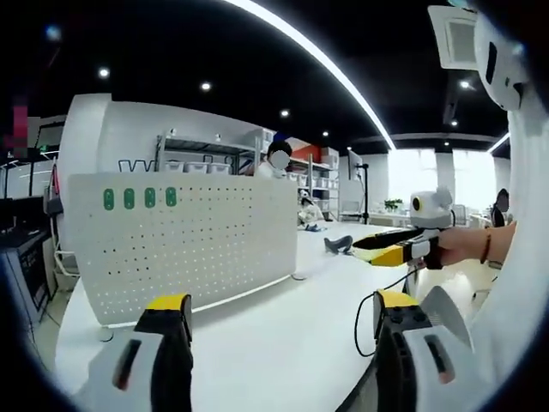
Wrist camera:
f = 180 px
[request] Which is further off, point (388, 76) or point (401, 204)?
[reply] Point (401, 204)
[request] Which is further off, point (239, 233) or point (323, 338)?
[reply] Point (239, 233)
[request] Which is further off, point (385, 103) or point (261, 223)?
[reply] Point (385, 103)
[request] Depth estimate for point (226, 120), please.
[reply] Approximately 3.02 m
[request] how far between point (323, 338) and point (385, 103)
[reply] Approximately 4.01 m
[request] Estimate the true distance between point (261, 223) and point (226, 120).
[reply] Approximately 3.14 m
